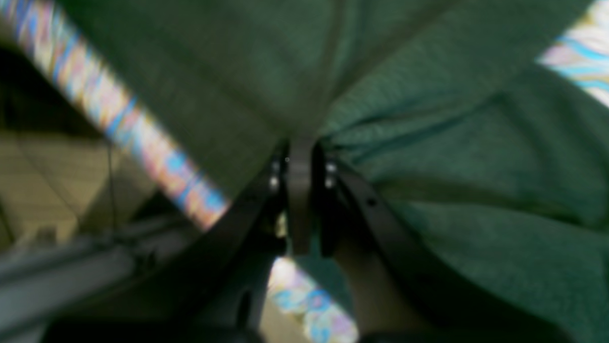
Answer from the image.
[request] What's the camera depth reading for the spot at <531, 182>, in centimeters? Format: JSON
[reply] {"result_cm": 14.4}
[request] How far does the spot at <429, 225> lie from the point of view of this shot, in centimeters? Format: JSON
[reply] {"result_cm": 15.3}
[request] Which sits further from the lens, the spot at <371, 102> or the spot at <278, 53>? Format: JSON
[reply] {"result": "spot at <278, 53>"}
[request] Not the pixel distance, the real one: how far is the spot at <413, 106> from the spot at <371, 102>, in centimeters? Format: JSON
[reply] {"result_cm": 2.4}
